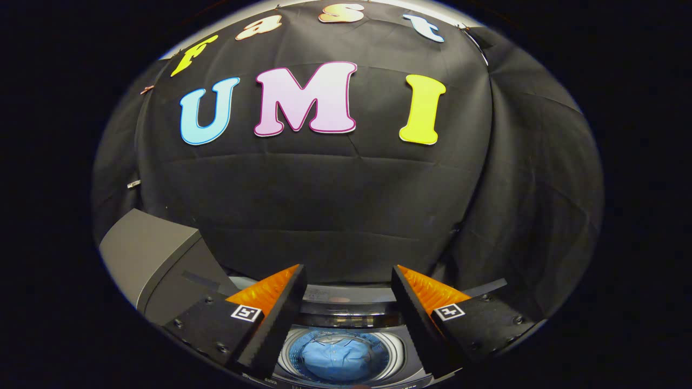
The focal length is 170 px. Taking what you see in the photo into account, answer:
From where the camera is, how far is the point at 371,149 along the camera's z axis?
0.54 meters

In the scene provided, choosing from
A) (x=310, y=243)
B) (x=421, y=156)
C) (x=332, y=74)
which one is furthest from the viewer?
(x=310, y=243)

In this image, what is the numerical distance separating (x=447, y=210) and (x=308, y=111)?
0.68m

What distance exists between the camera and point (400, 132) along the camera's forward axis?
1.687 ft

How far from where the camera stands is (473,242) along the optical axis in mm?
636

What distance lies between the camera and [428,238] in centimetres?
70.6

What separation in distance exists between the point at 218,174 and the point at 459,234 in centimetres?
112.7

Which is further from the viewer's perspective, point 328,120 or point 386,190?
point 386,190

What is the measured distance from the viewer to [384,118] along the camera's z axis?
494mm

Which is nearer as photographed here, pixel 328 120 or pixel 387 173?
pixel 328 120

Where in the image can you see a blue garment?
(332, 359)

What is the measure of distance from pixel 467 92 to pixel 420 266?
968mm

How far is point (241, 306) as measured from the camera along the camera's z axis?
0.200ft

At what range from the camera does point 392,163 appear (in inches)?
22.09

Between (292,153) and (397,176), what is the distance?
1.195ft

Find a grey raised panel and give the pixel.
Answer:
(154, 259)

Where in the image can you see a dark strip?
[489,286]

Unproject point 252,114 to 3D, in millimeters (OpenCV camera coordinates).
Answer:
(-342, -330, 462)

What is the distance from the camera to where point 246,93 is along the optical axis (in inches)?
16.51

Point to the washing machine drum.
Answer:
(392, 354)

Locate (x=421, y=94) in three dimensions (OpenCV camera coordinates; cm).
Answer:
(23.9, -40.0, 45.3)
